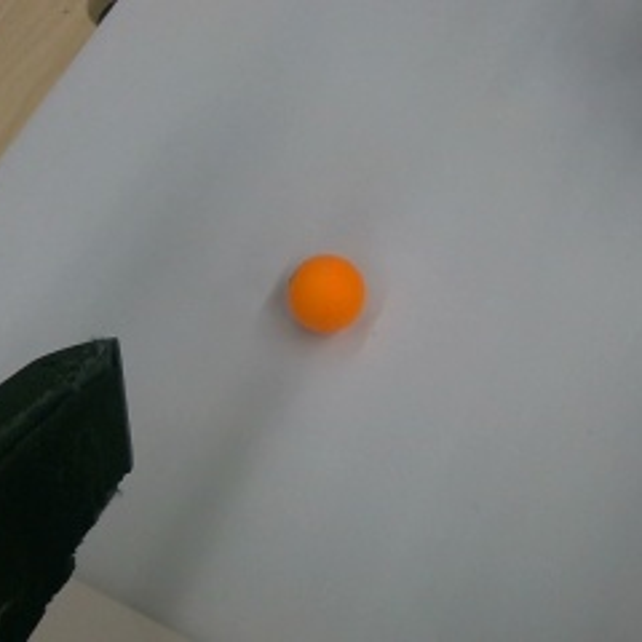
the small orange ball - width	36 millimeters
